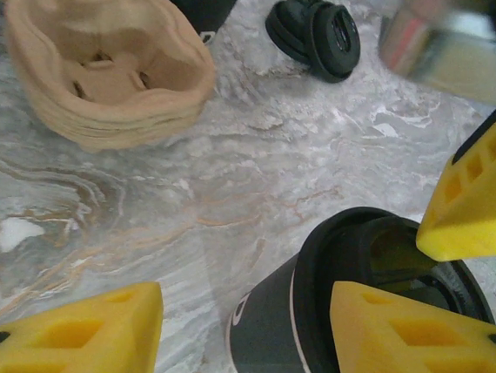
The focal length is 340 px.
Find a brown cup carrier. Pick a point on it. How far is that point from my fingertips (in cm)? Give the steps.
Where the fingertips would meet: pixel (246, 300), depth ≈ 9.3 cm
Brown cup carrier: pixel (107, 76), depth ≈ 23.1 cm
Ahead = object depth − fingertip depth = 23.1 − 9.3 = 13.8 cm
Right of the fingertips ≈ -9.3 cm
Down from the fingertips ≈ -10.0 cm
Straight-line distance = √(ahead² + right² + down²) = √(13.8² + (-9.3)² + (-10.0)²) = 19.4 cm
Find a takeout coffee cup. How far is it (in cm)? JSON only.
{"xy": [290, 328], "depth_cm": 12.6}
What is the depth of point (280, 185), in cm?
28.4
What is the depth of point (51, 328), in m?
0.068
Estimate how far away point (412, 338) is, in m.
0.071
